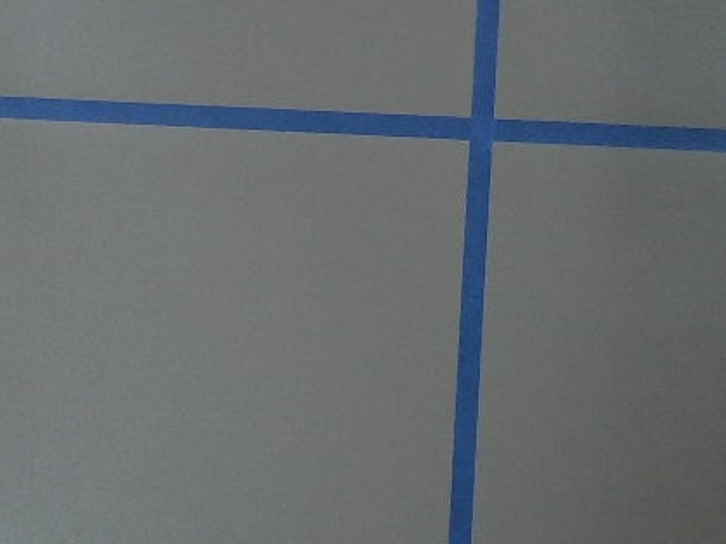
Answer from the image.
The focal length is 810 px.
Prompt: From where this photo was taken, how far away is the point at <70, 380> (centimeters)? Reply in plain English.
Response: 36.3 centimeters or so.

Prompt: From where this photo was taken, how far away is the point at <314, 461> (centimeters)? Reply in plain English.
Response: 36.5 centimeters or so.

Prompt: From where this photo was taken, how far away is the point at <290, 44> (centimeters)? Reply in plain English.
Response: 35.8 centimeters or so.

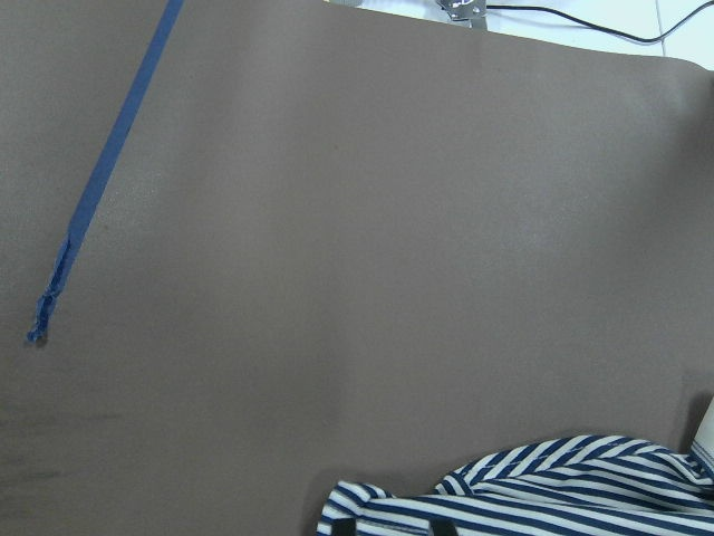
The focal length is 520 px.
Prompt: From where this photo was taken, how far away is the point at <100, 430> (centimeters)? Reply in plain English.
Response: 22.8 centimeters or so.

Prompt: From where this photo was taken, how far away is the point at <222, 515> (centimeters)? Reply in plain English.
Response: 21.8 centimeters or so.

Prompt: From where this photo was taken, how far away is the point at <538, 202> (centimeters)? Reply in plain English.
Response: 29.6 centimeters or so.

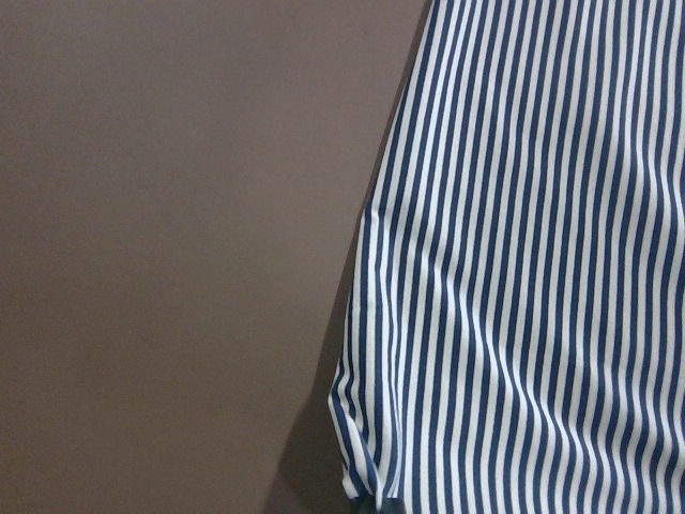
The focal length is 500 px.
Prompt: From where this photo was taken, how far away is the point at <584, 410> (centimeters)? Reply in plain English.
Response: 20.5 centimeters or so.

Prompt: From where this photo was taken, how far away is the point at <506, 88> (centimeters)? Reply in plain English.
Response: 23.0 centimeters or so.

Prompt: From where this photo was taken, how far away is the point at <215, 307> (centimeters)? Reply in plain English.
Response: 21.5 centimeters or so.

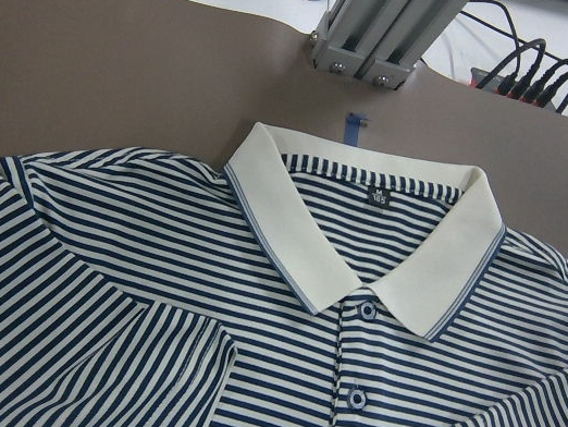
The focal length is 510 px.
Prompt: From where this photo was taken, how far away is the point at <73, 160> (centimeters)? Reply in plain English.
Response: 27.5 centimeters or so.

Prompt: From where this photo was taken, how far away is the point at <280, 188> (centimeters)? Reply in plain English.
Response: 30.1 centimeters or so.

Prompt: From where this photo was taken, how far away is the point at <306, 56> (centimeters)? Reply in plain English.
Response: 35.5 centimeters or so.

